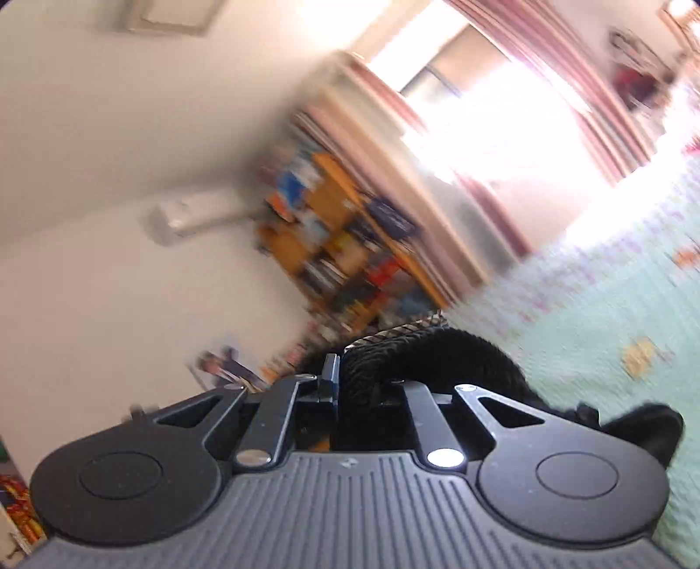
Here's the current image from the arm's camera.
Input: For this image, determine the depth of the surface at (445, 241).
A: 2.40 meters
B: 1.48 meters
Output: A
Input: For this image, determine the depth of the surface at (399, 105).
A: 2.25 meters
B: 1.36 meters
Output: A
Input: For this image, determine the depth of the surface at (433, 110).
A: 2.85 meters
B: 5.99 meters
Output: A
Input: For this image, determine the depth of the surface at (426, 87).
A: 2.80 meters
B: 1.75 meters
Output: A
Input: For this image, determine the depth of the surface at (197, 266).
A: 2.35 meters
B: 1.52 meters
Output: A
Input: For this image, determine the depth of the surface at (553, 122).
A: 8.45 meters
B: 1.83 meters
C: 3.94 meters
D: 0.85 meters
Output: B
